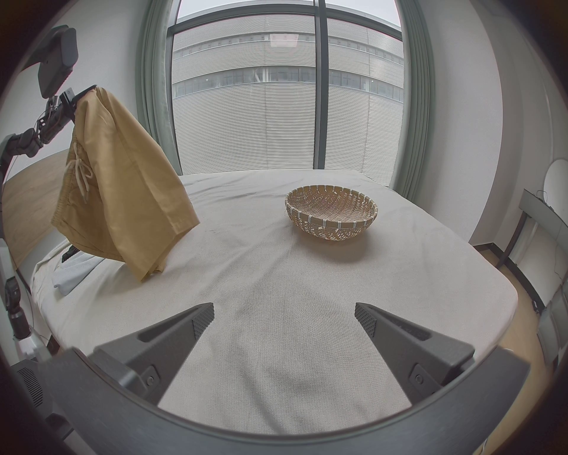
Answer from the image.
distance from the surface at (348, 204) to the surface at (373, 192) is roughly 38.4 cm
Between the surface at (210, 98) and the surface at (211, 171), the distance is 70.7 cm.
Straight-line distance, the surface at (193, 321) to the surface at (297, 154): 154.0 cm.
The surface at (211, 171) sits 142.1 cm from the camera.
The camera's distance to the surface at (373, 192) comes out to 77.2 cm.
